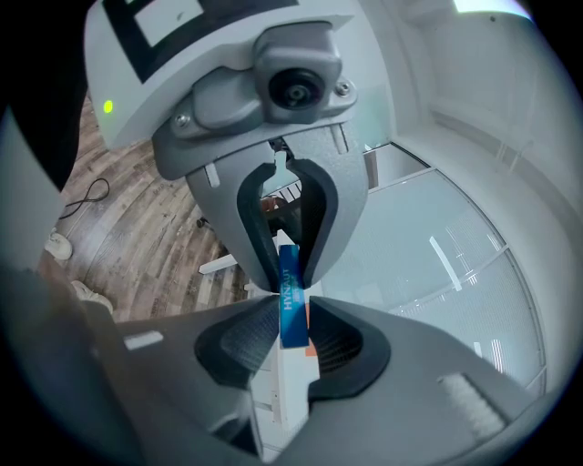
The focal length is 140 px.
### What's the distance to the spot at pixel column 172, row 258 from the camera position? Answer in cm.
roughly 77.5 cm

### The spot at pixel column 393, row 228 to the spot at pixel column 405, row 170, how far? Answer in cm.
roughly 115.3 cm

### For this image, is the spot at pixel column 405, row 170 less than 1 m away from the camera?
no

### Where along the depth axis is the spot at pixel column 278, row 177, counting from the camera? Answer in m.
roughly 2.022 m

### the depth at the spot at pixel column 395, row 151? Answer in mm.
roughly 1510 mm

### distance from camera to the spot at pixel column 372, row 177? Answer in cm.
roughly 182.6 cm

